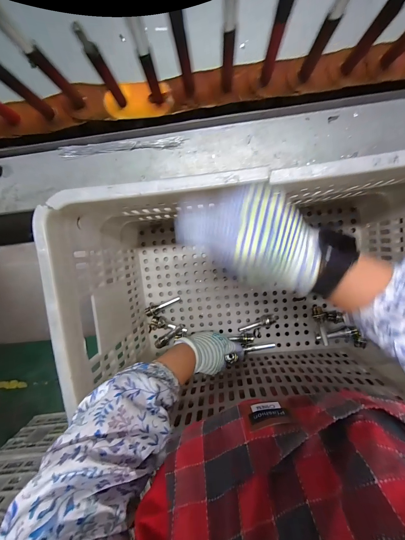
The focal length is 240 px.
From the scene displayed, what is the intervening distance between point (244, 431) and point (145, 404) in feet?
0.481

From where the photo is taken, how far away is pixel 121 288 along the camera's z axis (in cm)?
45.3

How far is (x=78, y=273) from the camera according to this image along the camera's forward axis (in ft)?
1.075

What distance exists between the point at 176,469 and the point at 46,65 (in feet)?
1.384

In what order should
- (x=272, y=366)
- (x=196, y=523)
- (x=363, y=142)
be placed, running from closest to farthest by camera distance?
1. (x=196, y=523)
2. (x=363, y=142)
3. (x=272, y=366)

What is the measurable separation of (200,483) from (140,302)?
1.386 feet

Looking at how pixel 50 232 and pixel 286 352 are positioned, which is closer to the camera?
pixel 50 232

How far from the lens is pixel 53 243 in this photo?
0.928 feet

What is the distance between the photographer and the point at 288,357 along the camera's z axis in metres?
0.512

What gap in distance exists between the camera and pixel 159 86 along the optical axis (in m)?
0.323

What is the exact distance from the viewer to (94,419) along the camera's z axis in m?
0.261

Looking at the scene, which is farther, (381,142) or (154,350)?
(154,350)

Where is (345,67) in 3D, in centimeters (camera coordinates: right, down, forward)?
(18.8, -26.6, 31.5)

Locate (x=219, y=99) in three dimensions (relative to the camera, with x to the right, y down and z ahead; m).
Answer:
(0.024, -0.241, 0.337)

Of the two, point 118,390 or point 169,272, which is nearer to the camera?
point 118,390

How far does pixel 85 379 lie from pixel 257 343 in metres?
0.370

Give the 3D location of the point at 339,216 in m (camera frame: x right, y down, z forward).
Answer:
(0.298, -0.116, 0.521)

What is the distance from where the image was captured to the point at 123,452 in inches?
9.76

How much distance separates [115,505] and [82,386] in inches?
5.58

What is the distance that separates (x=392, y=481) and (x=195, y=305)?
1.467ft

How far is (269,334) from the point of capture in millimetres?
556

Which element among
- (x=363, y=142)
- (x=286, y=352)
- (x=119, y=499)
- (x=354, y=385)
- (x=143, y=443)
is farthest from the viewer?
(x=286, y=352)

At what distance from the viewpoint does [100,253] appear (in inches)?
15.17
